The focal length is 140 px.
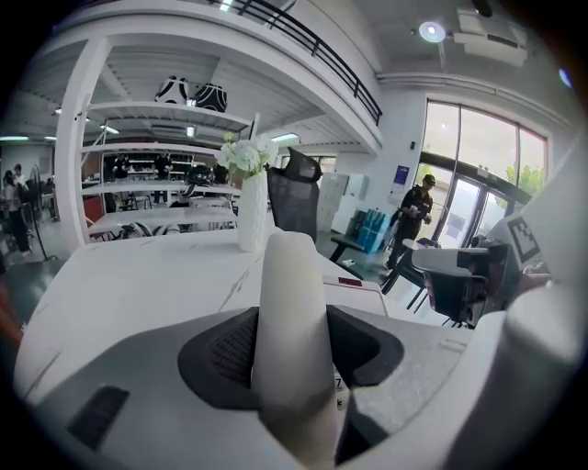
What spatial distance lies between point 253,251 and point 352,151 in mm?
4387

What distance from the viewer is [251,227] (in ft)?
1.037

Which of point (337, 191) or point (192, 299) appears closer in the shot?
point (192, 299)

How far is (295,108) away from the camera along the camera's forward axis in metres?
2.275

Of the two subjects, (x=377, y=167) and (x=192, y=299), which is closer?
(x=192, y=299)

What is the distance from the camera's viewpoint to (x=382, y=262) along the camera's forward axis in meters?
2.352

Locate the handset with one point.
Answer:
[292, 312]

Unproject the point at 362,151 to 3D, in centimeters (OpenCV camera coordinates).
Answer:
(195.5, -233.4, 324.7)

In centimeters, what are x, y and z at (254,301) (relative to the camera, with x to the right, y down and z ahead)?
(-6.2, 10.7, 21.0)

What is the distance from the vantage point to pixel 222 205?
213.5 centimetres

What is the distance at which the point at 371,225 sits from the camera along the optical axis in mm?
2481

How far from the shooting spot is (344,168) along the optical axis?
3.708m

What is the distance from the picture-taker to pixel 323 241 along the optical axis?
3.089 m

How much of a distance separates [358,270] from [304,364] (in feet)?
7.302

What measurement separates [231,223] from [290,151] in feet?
6.100

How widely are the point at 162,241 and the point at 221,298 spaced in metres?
0.266

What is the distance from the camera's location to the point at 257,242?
34.1 centimetres

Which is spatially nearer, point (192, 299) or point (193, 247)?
point (192, 299)
